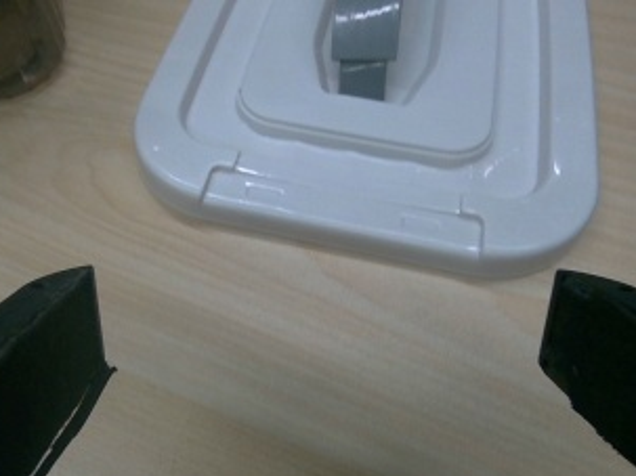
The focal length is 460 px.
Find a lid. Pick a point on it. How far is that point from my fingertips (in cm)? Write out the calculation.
Where the fingertips would meet: at (314, 286), depth ≈ 11.2 cm
Lid: at (380, 147), depth ≈ 16.5 cm
Ahead = object depth - fingertip depth = 16.5 - 11.2 = 5.3 cm
Right of the fingertips ≈ 2.9 cm
Down from the fingertips ≈ -4.6 cm
Straight-line distance = √(ahead² + right² + down²) = √(5.3² + 2.9² + (-4.6)²) = 7.6 cm
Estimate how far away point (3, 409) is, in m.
0.059
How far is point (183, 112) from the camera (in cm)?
17.4
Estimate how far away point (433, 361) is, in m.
0.139
